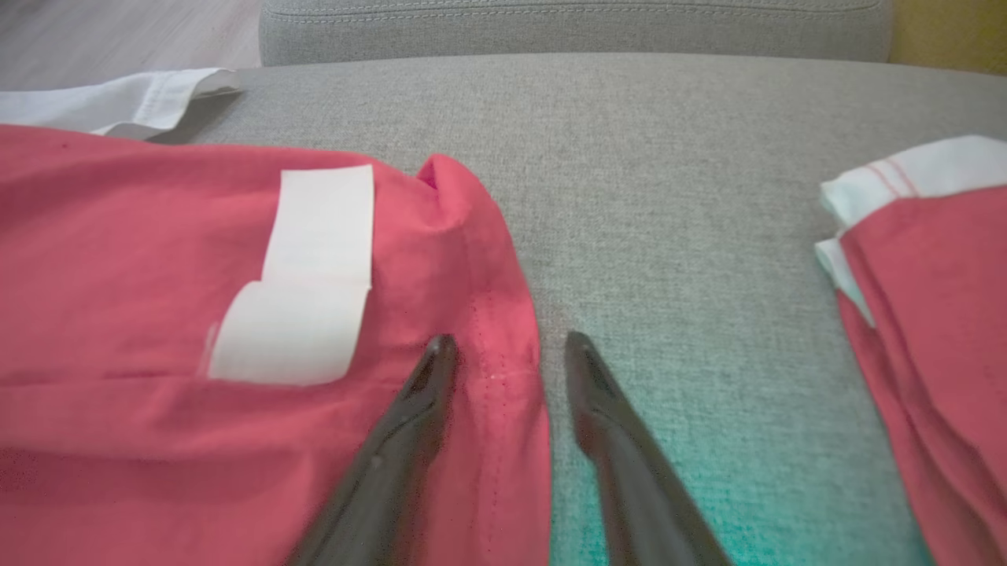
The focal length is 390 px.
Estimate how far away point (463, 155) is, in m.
0.145
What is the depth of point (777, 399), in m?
0.095
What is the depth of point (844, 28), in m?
0.270
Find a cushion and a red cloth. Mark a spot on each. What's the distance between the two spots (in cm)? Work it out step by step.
Cushion: pixel (312, 30), depth ≈ 30.4 cm
Red cloth: pixel (924, 248), depth ≈ 8.9 cm
Gap in the image plane ≈ 33.3 cm
Depth gap = 30.4 - 8.9 = 21.5 cm
Distance = √(gap in the image plane² + depth gap²) = √(33.3² + 21.5²) = 39.6 cm
